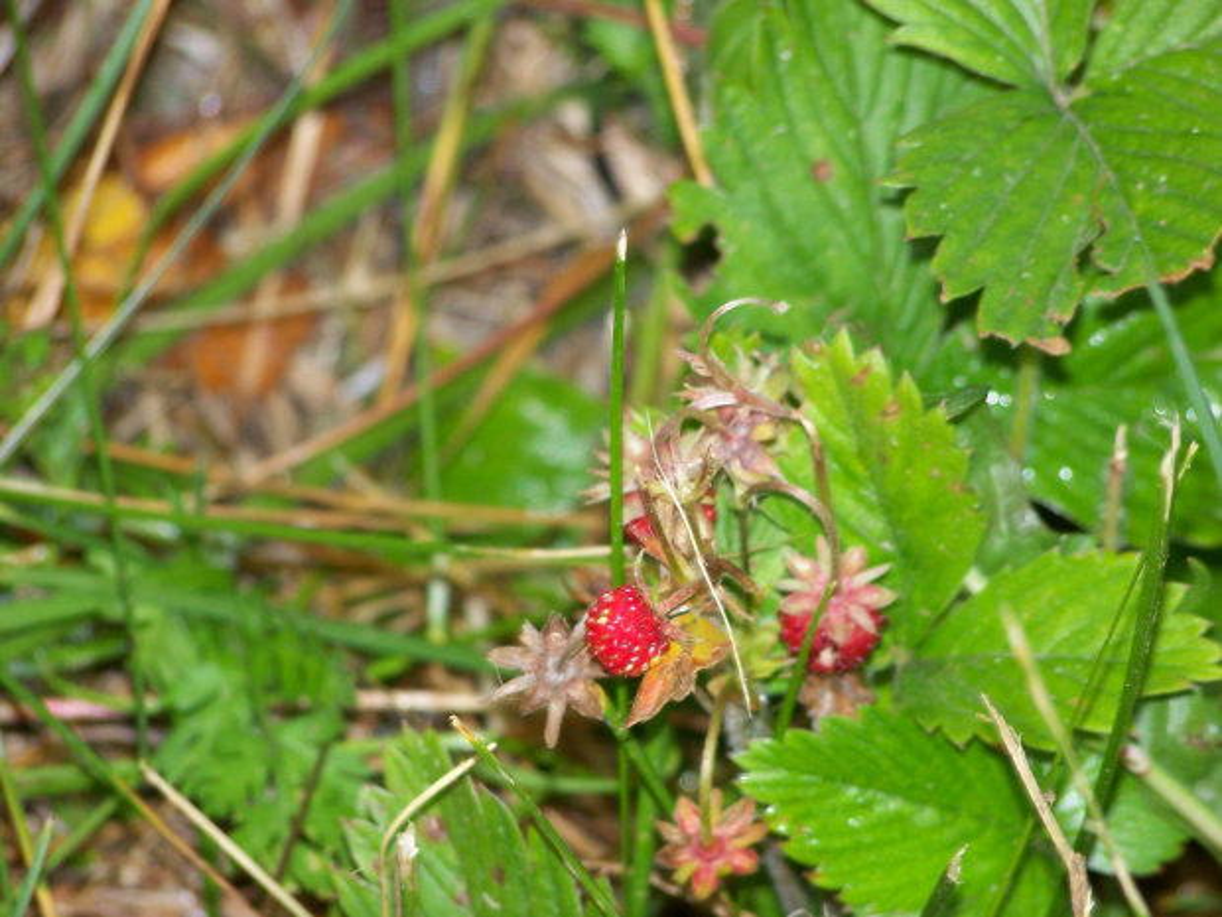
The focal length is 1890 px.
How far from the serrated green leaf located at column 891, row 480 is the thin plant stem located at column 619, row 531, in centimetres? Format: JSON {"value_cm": 3.2}
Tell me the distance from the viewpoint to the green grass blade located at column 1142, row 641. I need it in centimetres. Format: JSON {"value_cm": 17.4}
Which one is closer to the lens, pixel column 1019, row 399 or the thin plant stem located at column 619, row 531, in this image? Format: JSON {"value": "thin plant stem located at column 619, row 531"}
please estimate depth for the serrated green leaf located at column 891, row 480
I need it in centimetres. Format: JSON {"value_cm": 19.5}
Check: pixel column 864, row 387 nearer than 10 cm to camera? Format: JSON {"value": false}
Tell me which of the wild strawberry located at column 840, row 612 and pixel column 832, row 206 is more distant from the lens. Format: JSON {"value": "pixel column 832, row 206"}
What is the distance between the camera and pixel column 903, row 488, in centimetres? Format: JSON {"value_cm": 19.5}
